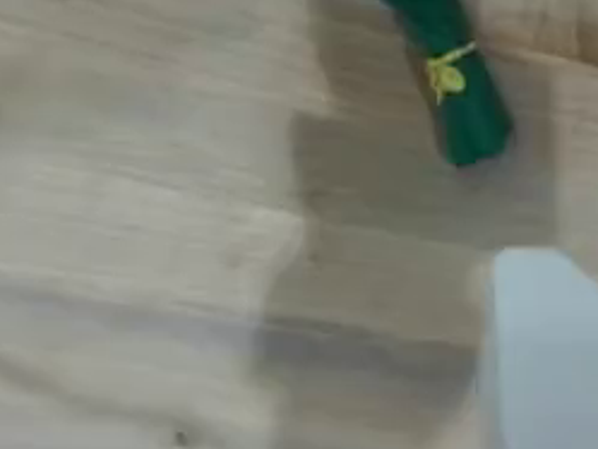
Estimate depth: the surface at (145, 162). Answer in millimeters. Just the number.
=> 376
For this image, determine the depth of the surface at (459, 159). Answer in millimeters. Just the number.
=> 375
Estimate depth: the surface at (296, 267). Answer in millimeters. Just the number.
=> 387
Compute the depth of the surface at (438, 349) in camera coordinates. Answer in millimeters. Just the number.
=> 397
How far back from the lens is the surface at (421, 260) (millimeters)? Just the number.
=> 390
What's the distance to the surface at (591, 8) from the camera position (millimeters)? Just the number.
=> 375
